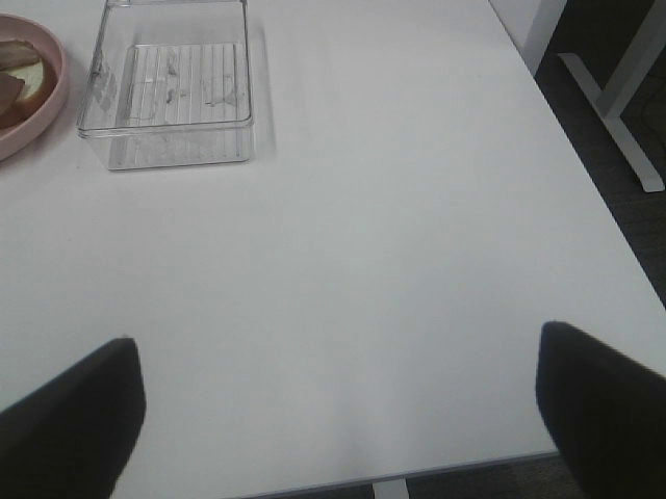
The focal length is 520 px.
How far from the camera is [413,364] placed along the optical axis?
347 mm

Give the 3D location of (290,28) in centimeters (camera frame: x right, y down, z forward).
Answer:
(-4.5, -21.7, 55.9)

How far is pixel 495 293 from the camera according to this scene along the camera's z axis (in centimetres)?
38.0

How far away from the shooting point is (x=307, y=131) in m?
0.470

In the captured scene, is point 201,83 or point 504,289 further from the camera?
point 201,83

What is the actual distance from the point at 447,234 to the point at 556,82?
138.2cm

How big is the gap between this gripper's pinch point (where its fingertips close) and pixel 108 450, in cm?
4.9

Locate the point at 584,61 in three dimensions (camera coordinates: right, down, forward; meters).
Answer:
(0.789, -0.534, 1.652)

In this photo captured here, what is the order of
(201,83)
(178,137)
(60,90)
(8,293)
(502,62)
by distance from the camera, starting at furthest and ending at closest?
(502,62) → (201,83) → (60,90) → (178,137) → (8,293)

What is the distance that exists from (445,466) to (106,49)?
438 mm

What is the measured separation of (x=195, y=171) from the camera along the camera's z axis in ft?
1.438

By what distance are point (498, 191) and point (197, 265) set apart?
0.251 m

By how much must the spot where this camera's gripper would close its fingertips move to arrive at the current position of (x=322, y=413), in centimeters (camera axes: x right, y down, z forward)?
(-0.7, 8.3, 20.6)

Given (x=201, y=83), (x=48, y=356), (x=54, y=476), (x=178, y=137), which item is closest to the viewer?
(x=54, y=476)

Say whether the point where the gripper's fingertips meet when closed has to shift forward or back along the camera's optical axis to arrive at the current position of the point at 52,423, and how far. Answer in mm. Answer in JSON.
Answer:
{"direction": "back", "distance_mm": 36}

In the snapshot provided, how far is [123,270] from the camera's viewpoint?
1.248ft

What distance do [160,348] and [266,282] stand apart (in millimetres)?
84

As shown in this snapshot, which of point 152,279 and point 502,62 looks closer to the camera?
point 152,279

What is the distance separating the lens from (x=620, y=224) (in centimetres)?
127.6

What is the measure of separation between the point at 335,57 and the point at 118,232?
0.912 ft

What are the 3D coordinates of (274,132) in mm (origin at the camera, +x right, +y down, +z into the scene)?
(-53, -89, 468)

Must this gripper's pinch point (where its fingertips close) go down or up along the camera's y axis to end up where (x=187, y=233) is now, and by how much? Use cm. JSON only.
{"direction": "up", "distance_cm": 3.0}

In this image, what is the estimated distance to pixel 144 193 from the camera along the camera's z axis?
1.384 feet

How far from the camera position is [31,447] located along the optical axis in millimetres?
79

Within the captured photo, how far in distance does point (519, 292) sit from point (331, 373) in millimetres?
151

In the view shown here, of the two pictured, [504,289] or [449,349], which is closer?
[449,349]

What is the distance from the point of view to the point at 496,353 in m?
0.354
